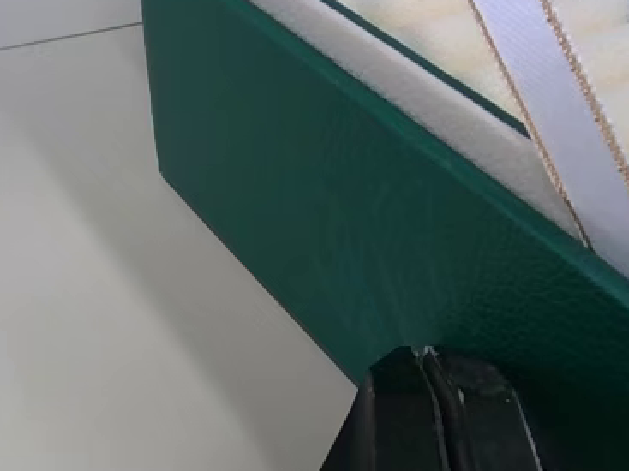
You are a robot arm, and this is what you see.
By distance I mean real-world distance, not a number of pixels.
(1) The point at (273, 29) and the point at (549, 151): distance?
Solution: 5.8cm
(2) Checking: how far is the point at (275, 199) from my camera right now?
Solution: 12.6cm
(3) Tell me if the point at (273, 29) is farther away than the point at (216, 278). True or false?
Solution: false
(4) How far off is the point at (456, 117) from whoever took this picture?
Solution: 9.0cm
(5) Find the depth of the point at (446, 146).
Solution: 9.2cm
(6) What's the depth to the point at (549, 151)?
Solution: 7.5cm
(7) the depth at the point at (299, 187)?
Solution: 11.8cm
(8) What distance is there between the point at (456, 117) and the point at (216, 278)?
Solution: 7.7cm
